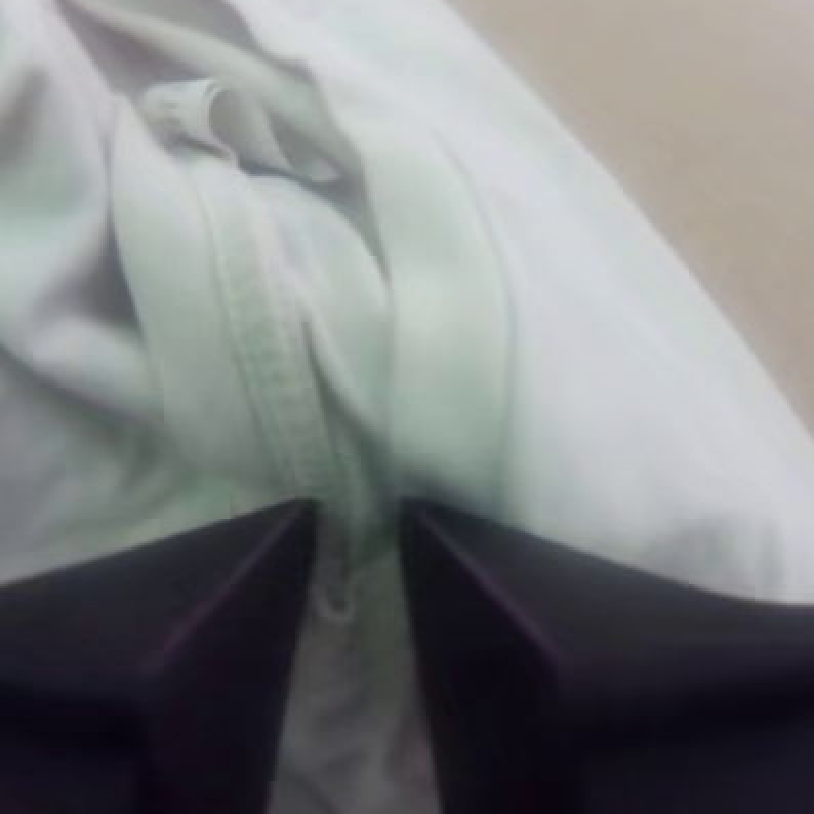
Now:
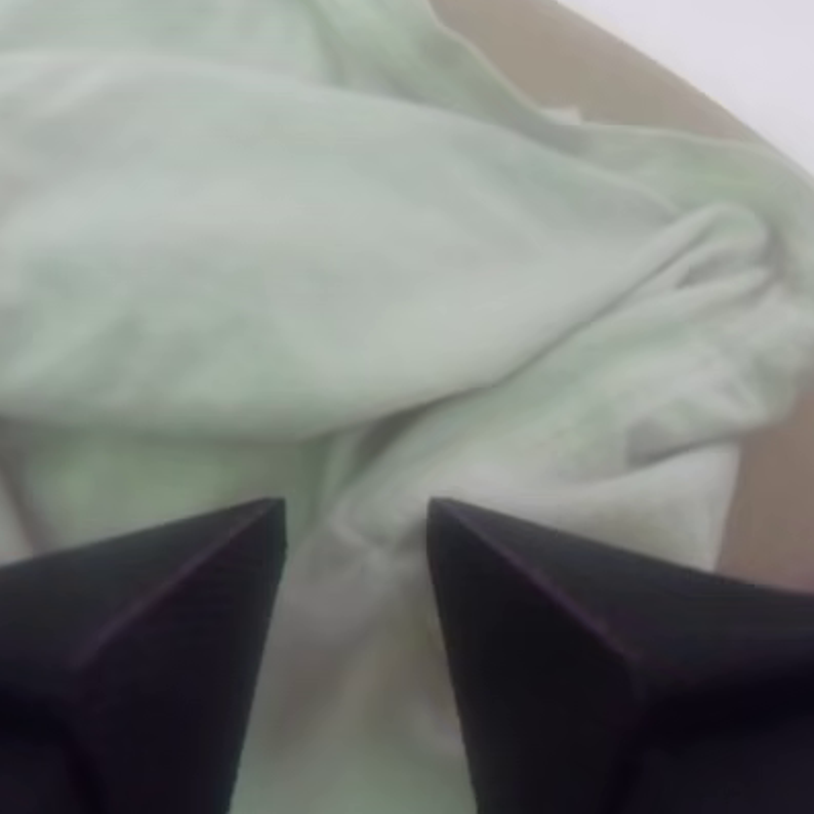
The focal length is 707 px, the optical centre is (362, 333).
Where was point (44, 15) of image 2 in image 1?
out of view
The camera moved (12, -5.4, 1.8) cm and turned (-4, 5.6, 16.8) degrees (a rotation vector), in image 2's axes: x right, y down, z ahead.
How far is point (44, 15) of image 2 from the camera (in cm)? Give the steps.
Same point in image 1: out of view, so can't triangulate
Estimated depth: about 15.8 cm
